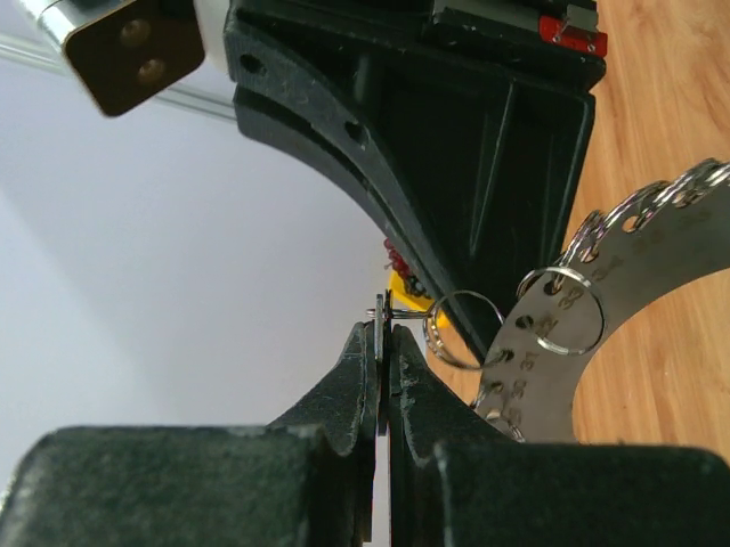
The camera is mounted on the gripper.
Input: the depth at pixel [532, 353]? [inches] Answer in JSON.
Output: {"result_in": 5.2}
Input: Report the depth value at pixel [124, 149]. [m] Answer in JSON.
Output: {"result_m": 0.818}
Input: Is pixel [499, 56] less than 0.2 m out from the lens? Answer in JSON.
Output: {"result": true}
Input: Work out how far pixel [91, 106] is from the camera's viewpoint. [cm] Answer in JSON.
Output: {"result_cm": 83.0}
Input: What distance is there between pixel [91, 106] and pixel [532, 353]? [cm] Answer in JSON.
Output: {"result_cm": 90.5}
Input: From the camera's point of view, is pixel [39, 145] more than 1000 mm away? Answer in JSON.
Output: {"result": false}
